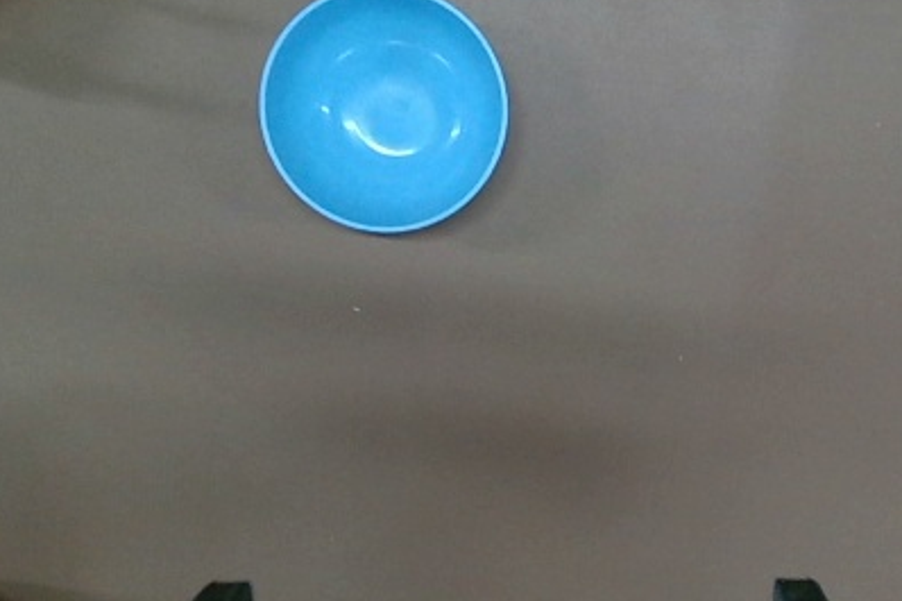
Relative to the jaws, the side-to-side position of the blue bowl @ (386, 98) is 10 centimeters left.
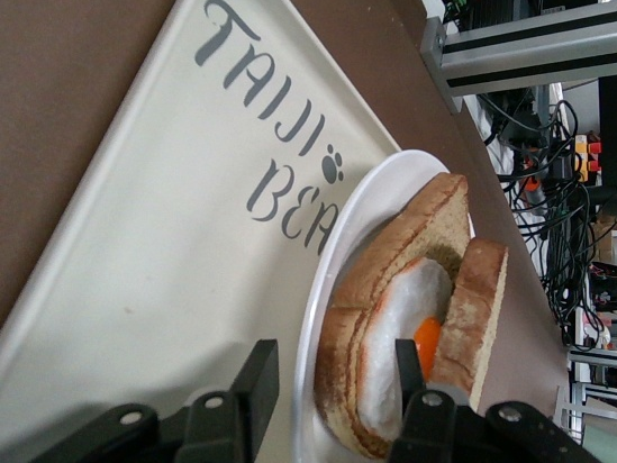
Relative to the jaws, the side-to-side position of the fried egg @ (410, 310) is 3 centimeters right.
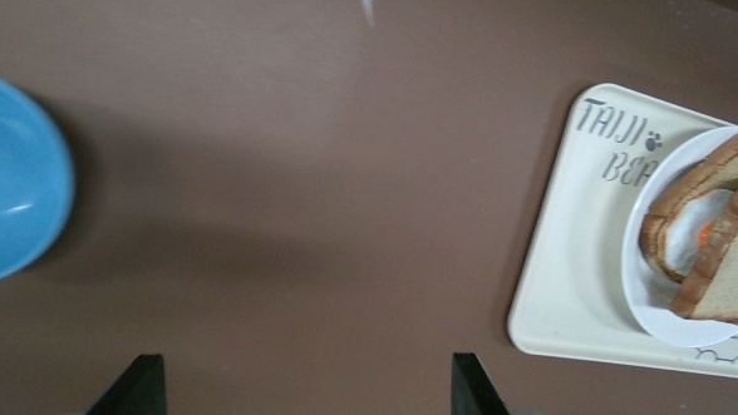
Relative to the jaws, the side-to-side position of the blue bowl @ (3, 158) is 21 centimeters left.
